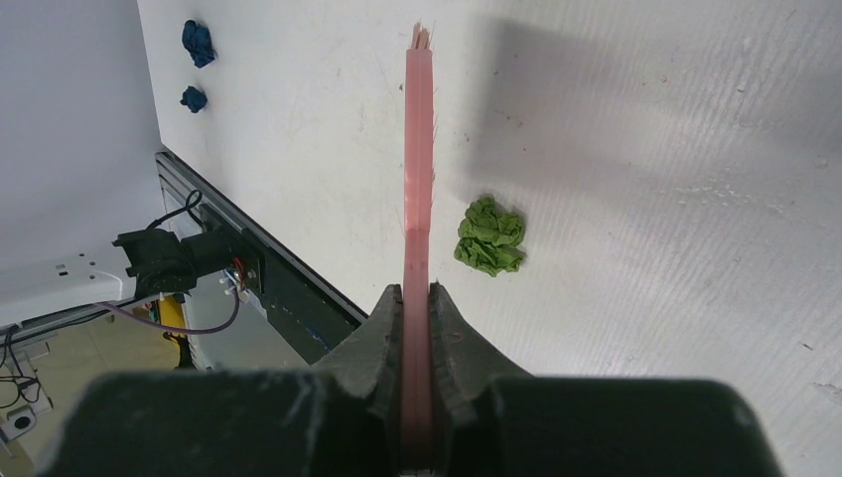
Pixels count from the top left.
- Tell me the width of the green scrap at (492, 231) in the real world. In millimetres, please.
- That'd be about 49 millimetres.
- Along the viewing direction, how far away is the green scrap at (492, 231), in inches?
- Roughly 11.2 inches from the viewpoint.
